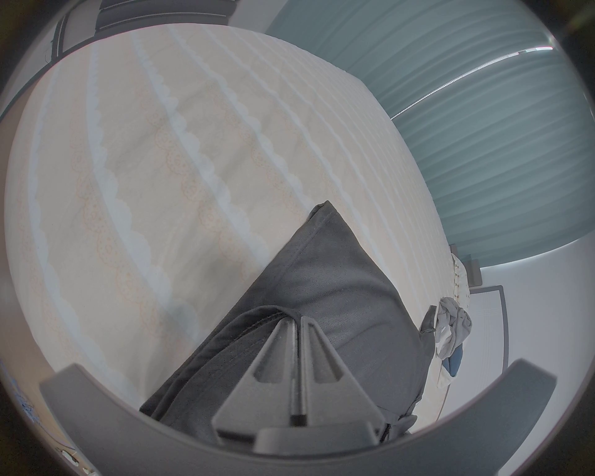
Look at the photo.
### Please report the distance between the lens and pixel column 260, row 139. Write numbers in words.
Sixteen centimetres.

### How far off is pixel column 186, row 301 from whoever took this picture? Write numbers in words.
Nine centimetres.

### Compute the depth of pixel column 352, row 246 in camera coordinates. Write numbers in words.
Nineteen centimetres.

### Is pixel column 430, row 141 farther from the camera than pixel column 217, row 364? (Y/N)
Y.

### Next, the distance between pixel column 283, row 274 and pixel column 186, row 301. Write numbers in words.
Eight centimetres.

